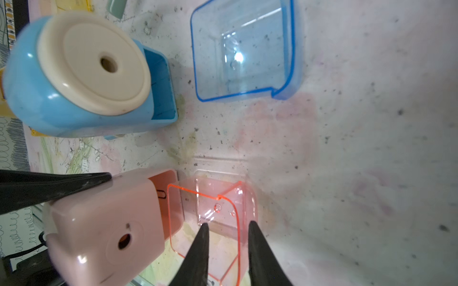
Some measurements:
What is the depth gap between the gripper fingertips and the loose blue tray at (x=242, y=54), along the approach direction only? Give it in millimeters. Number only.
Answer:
60
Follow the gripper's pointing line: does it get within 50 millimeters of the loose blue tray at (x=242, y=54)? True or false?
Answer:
False.
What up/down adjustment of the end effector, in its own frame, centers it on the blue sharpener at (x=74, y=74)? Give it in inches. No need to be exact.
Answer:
3 up
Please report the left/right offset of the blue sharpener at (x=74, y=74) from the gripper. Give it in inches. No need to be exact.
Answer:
3 left
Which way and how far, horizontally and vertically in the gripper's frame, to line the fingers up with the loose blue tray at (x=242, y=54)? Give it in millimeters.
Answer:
10 right / 88 up
